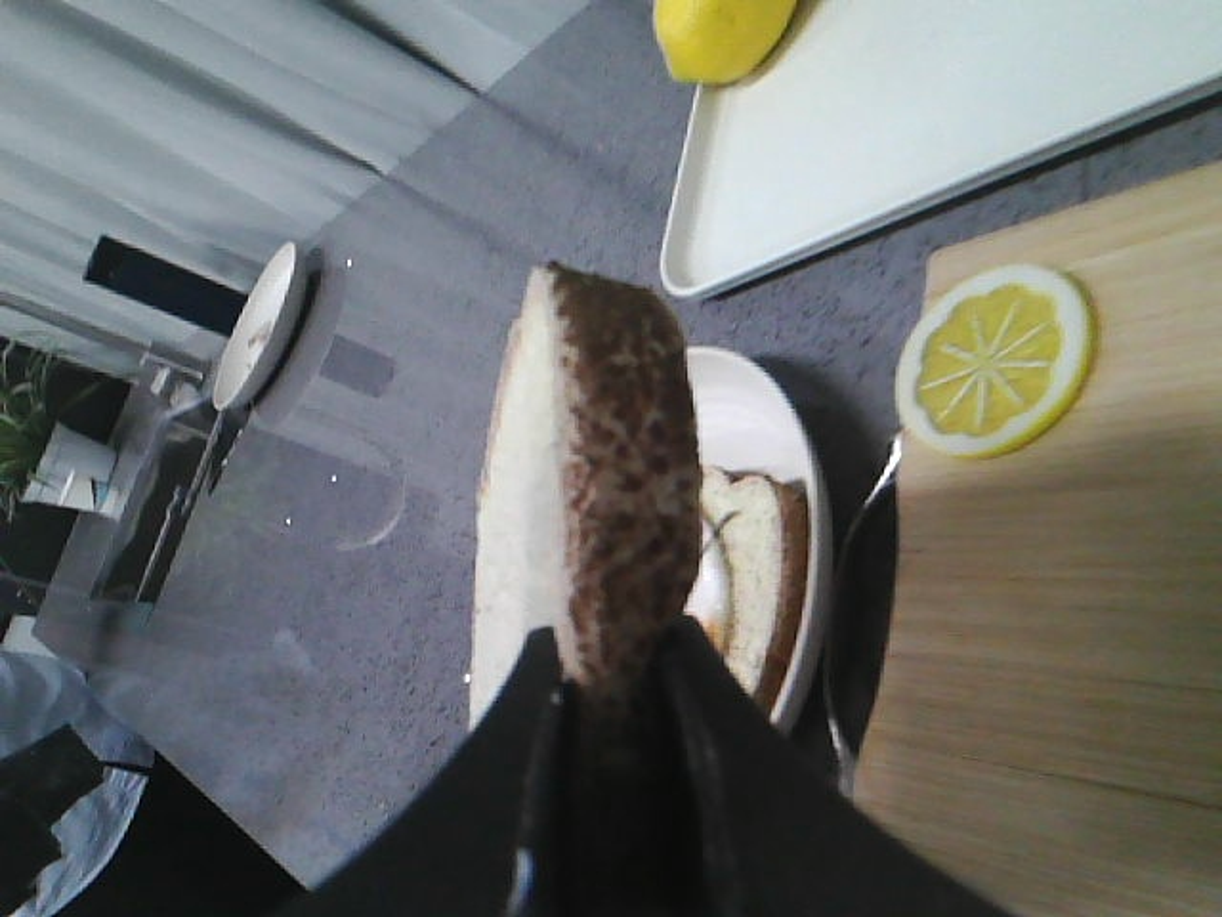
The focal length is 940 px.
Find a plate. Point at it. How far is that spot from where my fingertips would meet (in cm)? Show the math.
Where the fingertips would meet: pixel (629, 694), depth ≈ 11.7 cm
Plate: pixel (273, 291), depth ≈ 114.5 cm
Forward = object depth - fingertip depth = 114.5 - 11.7 = 102.8 cm
Right of the fingertips ≈ -40.4 cm
Down from the fingertips ≈ -20.8 cm
Distance = sqrt(forward^2 + right^2 + down^2) = sqrt(102.8^2 + (-40.4)^2 + (-20.8)^2) = 112.4 cm
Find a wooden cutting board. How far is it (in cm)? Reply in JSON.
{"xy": [1041, 753], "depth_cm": 21.6}
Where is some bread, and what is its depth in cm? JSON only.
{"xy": [587, 526], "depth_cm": 10.2}
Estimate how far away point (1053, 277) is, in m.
0.260
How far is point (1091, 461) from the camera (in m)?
0.234
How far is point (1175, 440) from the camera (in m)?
0.220
